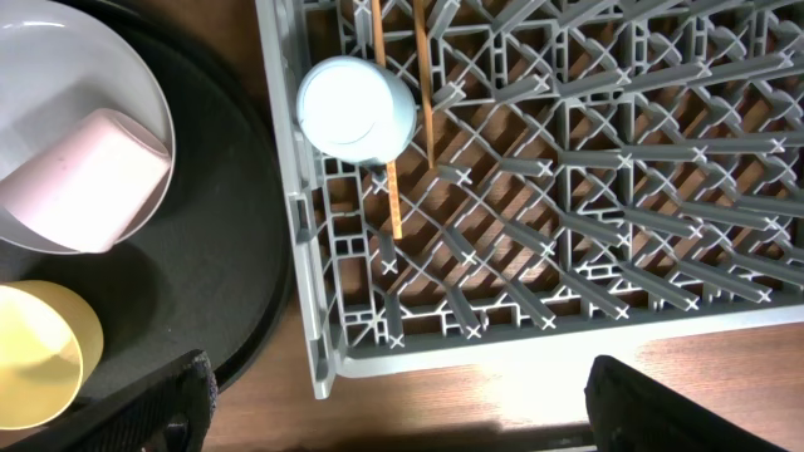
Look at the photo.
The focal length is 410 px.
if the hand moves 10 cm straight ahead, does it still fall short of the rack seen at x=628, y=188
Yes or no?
Yes
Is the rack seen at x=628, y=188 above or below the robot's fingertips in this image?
Above
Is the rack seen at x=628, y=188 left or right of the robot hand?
Right
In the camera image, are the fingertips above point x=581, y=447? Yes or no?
Yes
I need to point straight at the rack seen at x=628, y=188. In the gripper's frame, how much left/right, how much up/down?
Right 19.5 cm; down 4.5 cm
